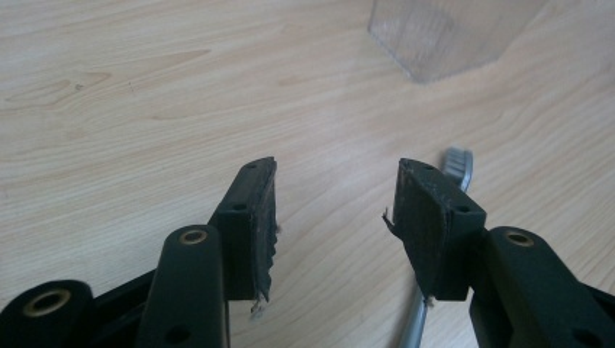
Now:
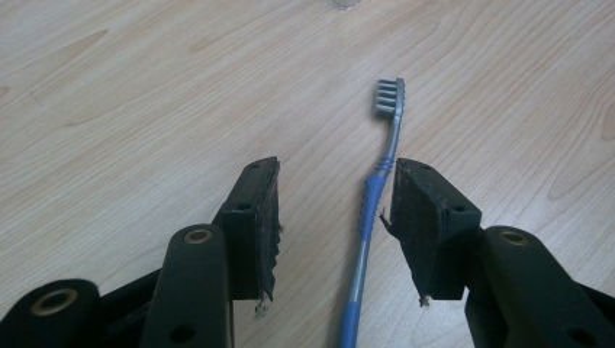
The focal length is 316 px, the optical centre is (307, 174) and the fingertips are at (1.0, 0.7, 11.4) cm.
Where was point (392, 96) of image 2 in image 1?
[461, 164]
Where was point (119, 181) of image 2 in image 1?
[188, 179]
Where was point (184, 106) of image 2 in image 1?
[265, 127]
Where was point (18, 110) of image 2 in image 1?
[112, 95]
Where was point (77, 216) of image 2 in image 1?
[139, 201]
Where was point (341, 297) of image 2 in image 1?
out of view
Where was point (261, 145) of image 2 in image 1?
[332, 179]
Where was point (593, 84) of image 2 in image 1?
out of view
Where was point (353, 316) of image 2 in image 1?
out of view
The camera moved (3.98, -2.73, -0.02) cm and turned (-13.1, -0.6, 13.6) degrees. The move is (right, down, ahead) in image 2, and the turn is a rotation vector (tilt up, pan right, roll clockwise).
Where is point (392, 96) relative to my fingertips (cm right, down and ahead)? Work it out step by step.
In image 1: (461, 164)
Lens distortion: small
Without the rotation = (461, 164) rotated by (13.1, 0.6, -13.6) degrees = (457, 51)
Shift in x = 457 - 392 = 65 px
Pixels from centre = 457 - 307 = 150 px
Depth = (focal length · move right - pixels from centre · move ahead) / shift = (316 · 3.98 - 150 · (-0.02)) / 65 = (1257.68 - (-3)) / 65 = 1260.68 / 65 = 19.4 cm
Right of the camera = (x - centre x) · depth / focal length = (392 - 307) · 19.4 / 316 = 5.2 cm
Down from the camera = (y - centre y) · depth / focal length = (96 - 174) · 19.4 / 316 = -4.8 cm
Offset = (right, down, depth) - fingertips = (5.2, -4.8, 19.4) - (1.0, 0.7, 11.4) = (4.2, -5.5, 8.0) cm
Would the fingertips close on that exact spot? no
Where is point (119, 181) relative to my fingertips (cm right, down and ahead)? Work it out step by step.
In image 1: (188, 179)
Lens distortion: small
Without the rotation = (188, 179) rotated by (13.1, 0.6, -13.6) degrees = (186, 135)
Shift in x = 186 - 119 = 67 px
Pixels from centre = 186 - 307 = -121 px
Depth = (focal length · move right - pixels from centre · move ahead) / shift = (316 · 3.98 - (-121) · (-0.02)) / 67 = (1257.68 - 2.42) / 67 = 1255.26 / 67 = 18.7 cm
Right of the camera = (x - centre x) · depth / focal length = (119 - 307) · 18.7 / 316 = -11.1 cm
Down from the camera = (y - centre y) · depth / focal length = (181 - 174) · 18.7 / 316 = 0.4 cm
Offset = (right, down, depth) - fingertips = (-11.1, 0.4, 18.7) - (1.0, 0.7, 11.4) = (-12.1, -0.3, 7.3) cm
Would the fingertips close on that exact spot? no
